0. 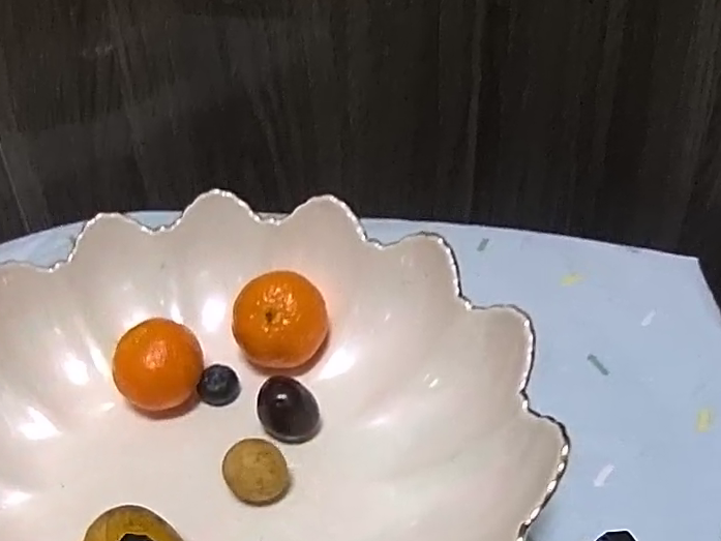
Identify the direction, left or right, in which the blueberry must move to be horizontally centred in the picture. right
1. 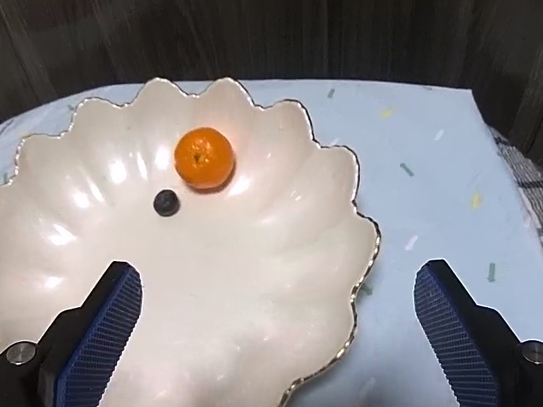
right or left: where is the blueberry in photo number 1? left
